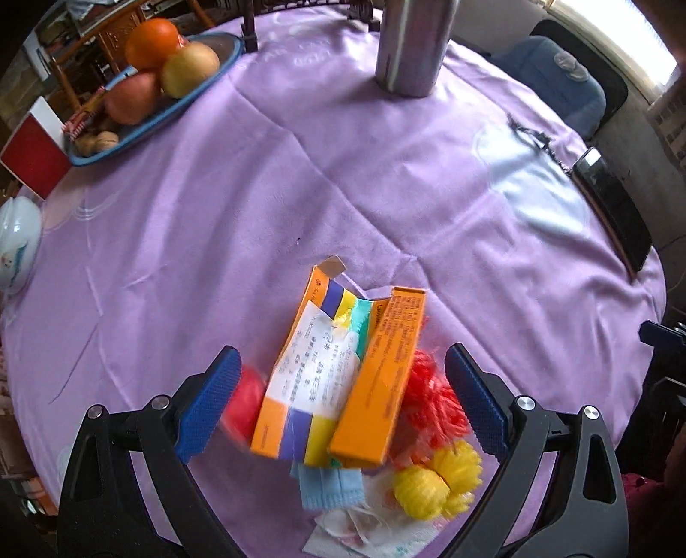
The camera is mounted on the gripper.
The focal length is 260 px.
[request] Between the point at (337,71) and the point at (364,314), how far is it (centimeters)?
[reply] 28.2 centimetres.
[request] distance from camera to the point at (410,107) (centimeters)?
[reply] 22.5 centimetres.
[request] What's the distance from my viewpoint to the point at (331,387) (centimeters)?
[reply] 11.9 centimetres.
[request] What distance is the point at (337,71) from the camera at (centimeters)?
[reply] 24.6 centimetres.
[request] How far from the camera would you say the point at (364,314) is (centimeters)?
[reply] 15.5 centimetres.
[request] Is the point at (380,133) further away from the camera than the point at (398,276)? Answer yes or no.
[reply] Yes.
[request] How much distance separates the camera from the point at (407,225) (centimeters)?
[reply] 18.1 centimetres.
[request] Estimate, in the real 3D scene, the distance from the point at (398,276) to the point at (380,133). Use centimeters.
[reply] 13.2 centimetres.
